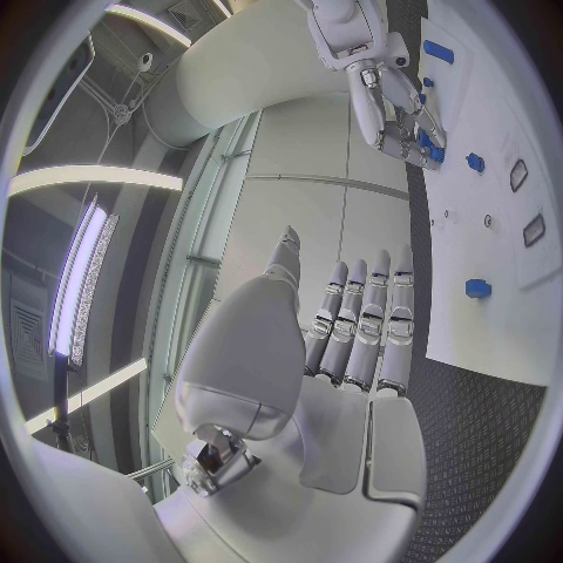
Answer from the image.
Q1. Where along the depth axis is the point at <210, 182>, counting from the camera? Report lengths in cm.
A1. Looks like 184 cm.

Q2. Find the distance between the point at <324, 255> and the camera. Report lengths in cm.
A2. Roughly 104 cm.

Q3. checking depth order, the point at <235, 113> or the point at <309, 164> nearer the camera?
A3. Pretty sure it's the point at <309, 164>.

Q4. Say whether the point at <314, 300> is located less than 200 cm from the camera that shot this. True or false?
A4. true

